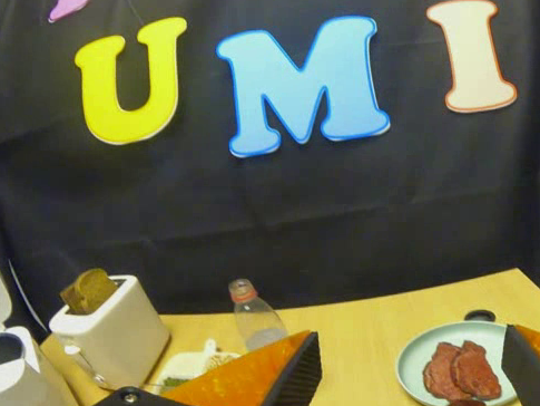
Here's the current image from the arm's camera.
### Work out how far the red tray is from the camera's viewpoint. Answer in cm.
I can't answer that: there isn't a red tray in the photo.

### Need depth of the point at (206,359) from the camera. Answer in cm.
58.0 cm.

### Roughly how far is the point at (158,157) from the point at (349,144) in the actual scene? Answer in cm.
43.7 cm.

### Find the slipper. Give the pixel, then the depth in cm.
I'd need a view that shows the slipper, and this one doesn't.

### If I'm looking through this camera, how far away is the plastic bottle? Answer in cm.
42.0 cm.

